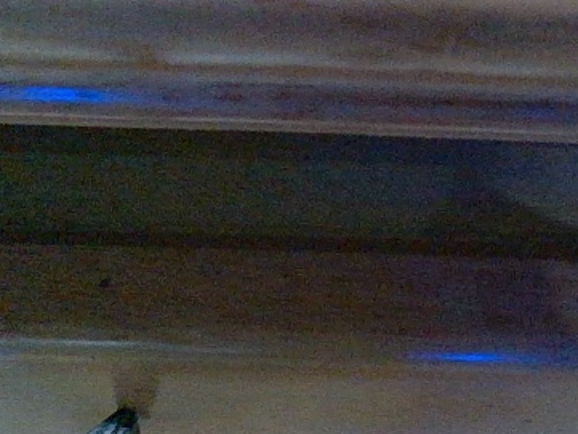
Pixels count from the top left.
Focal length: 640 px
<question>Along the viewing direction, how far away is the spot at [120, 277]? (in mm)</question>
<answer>Roughly 99 millimetres from the viewpoint.</answer>
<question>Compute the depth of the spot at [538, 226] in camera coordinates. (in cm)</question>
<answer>Depth: 10.2 centimetres.</answer>
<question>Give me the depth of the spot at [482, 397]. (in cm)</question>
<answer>Approximately 9.1 centimetres.</answer>
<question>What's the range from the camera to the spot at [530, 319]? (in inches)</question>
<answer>3.6 inches.</answer>
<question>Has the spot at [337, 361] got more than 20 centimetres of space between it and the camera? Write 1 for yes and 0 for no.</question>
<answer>0</answer>
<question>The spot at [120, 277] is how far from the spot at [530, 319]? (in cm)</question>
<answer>Roughly 6.2 centimetres.</answer>
